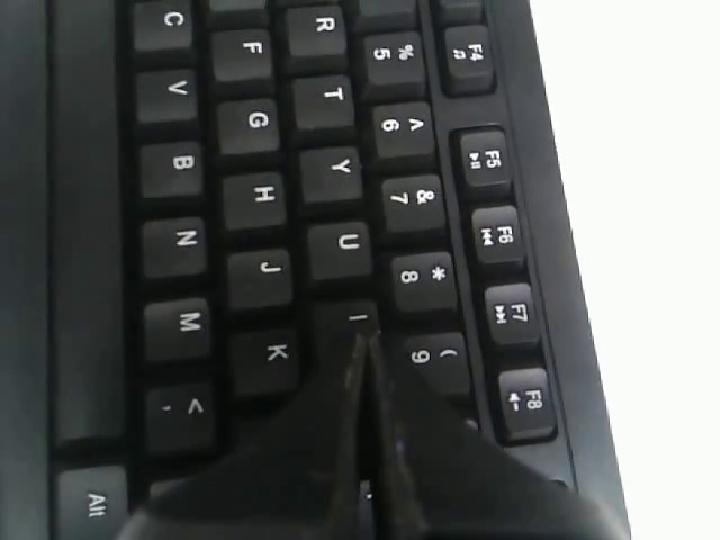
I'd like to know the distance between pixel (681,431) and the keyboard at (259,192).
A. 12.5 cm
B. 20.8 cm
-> A
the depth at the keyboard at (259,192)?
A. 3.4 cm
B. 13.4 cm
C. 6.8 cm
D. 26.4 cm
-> B
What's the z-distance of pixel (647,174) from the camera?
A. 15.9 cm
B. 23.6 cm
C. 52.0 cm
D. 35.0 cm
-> A
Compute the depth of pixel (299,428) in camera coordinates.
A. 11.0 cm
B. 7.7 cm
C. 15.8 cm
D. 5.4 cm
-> B
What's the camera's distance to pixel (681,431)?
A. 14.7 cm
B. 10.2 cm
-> A
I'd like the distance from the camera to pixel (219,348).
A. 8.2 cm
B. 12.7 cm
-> B
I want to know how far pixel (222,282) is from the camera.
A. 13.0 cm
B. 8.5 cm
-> A
